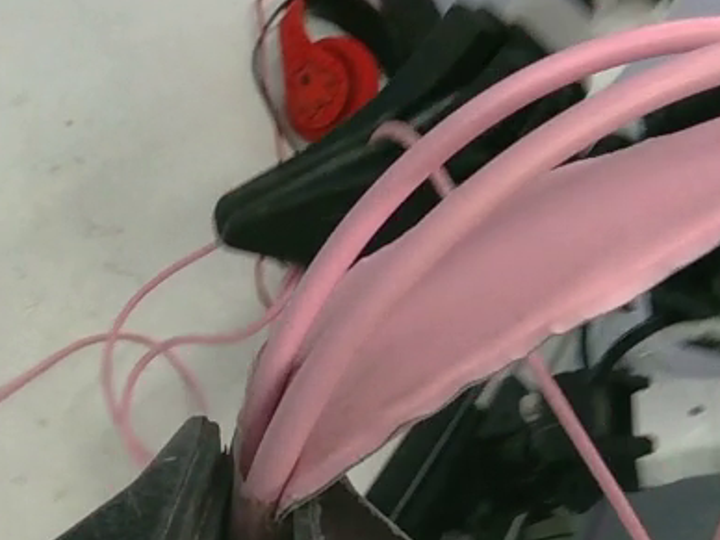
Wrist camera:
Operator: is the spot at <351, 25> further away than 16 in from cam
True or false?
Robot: true
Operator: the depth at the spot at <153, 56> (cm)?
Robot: 63.9 cm
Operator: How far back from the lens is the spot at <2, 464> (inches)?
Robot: 17.1 in
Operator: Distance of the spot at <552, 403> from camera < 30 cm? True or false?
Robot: false
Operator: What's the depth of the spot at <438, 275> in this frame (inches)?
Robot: 4.6 in
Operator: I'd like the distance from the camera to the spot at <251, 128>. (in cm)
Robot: 66.8 cm
